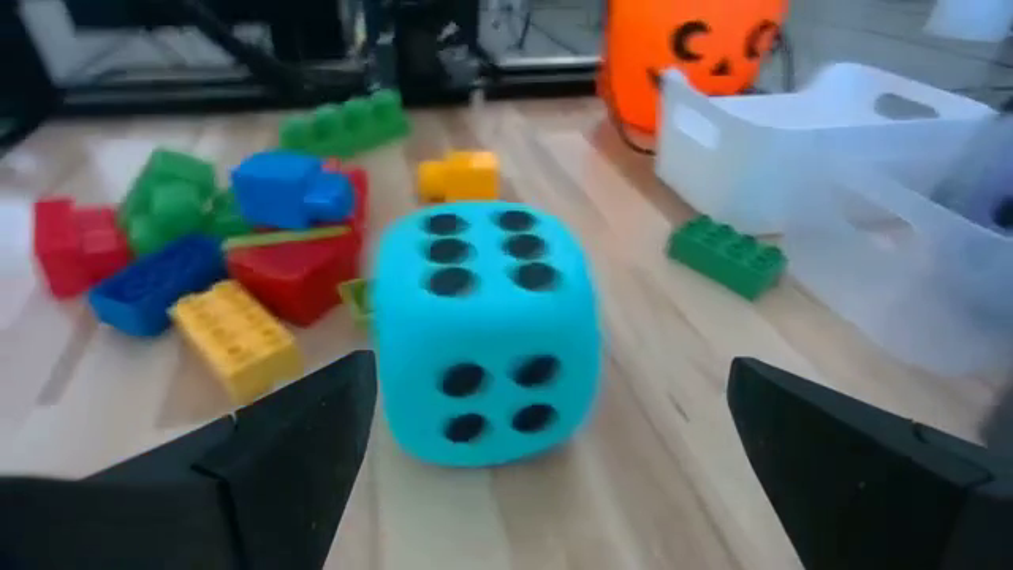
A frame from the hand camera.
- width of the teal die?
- 7.5 centimeters
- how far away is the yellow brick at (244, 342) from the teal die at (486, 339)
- 13.1 centimeters
